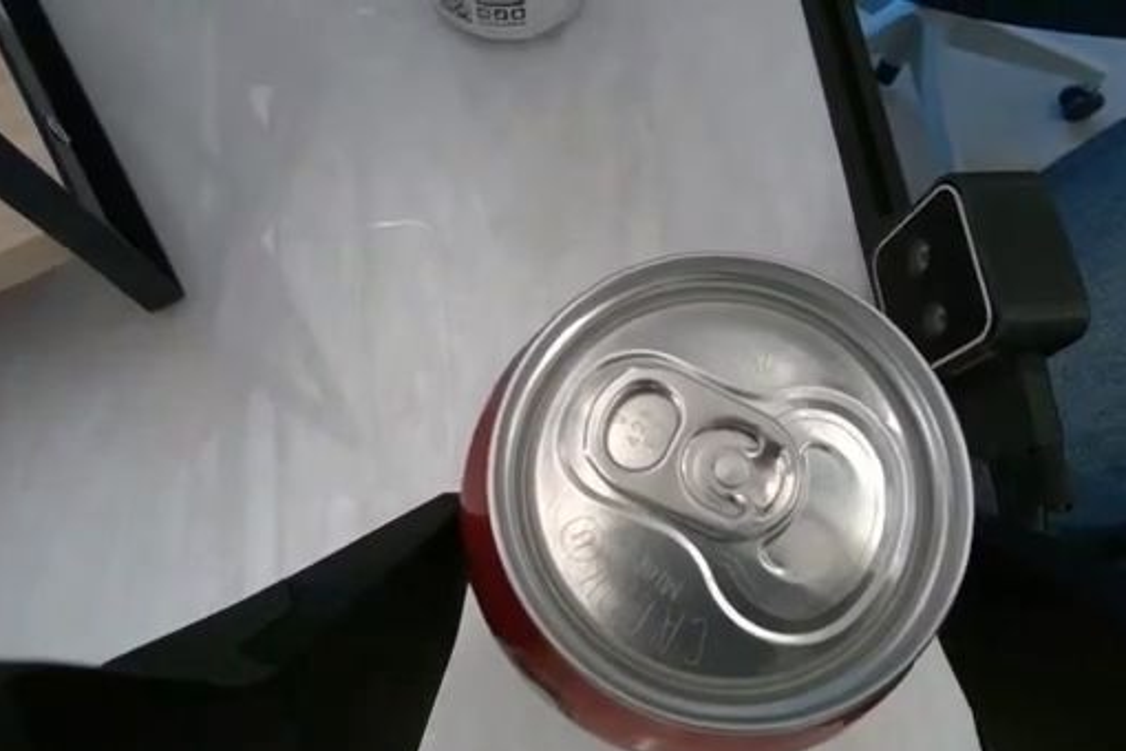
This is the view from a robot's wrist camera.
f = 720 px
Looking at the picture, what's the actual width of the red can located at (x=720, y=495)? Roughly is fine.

6 cm.

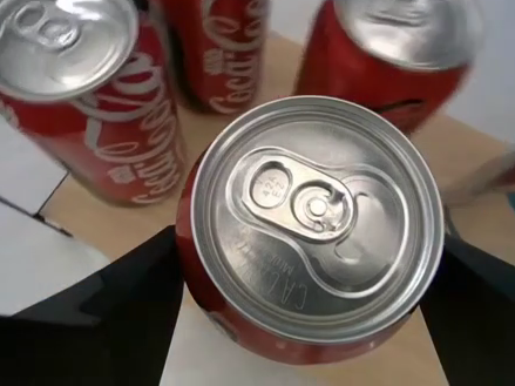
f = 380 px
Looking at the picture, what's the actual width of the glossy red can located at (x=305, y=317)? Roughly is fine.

6 cm.

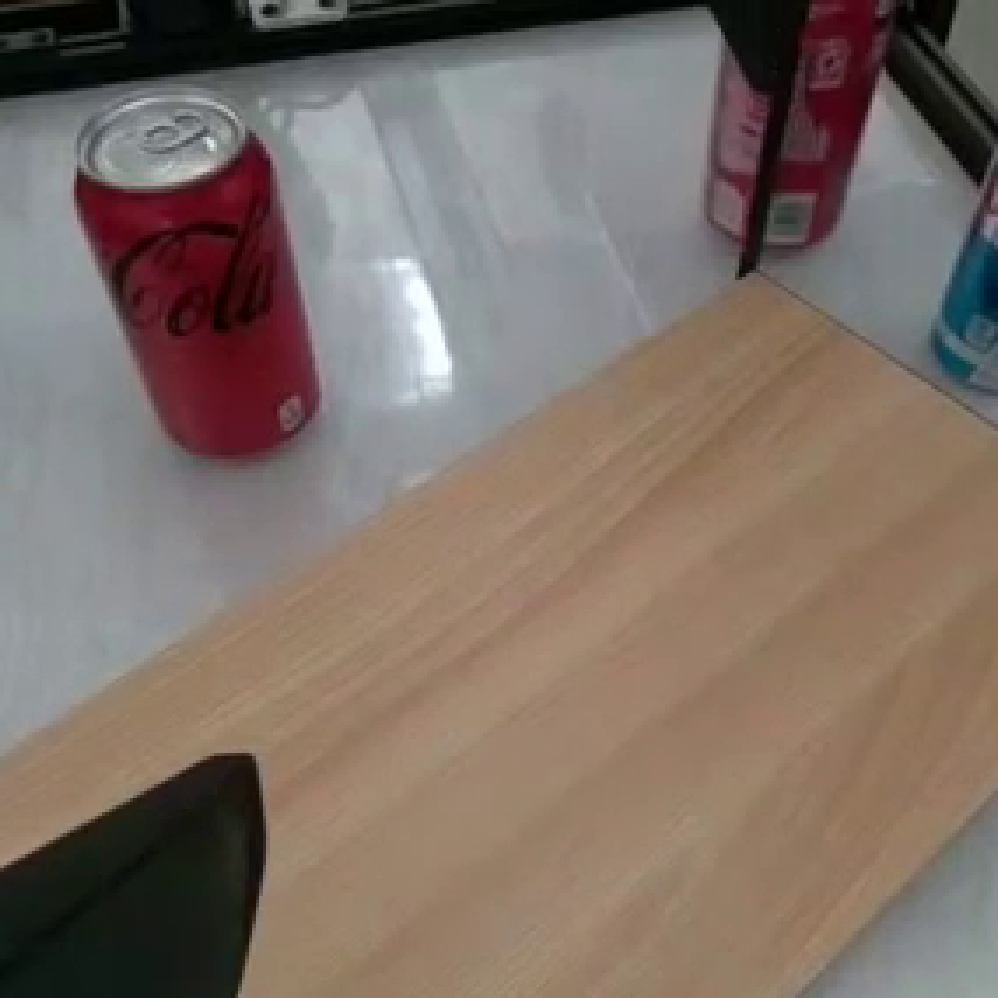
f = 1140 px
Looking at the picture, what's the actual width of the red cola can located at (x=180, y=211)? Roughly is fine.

6 cm.

